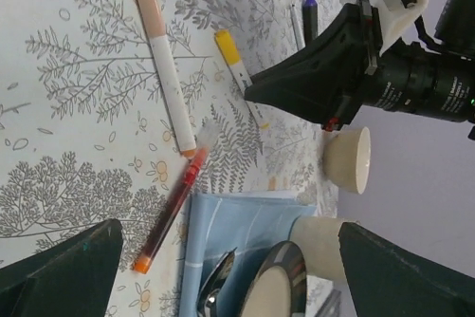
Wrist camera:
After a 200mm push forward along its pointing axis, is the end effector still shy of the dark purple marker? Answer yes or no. Yes.
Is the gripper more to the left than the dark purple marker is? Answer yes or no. Yes.
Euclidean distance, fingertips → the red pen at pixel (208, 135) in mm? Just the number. 179
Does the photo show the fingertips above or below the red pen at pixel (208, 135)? Below.
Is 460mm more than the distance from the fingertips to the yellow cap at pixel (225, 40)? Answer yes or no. Yes.
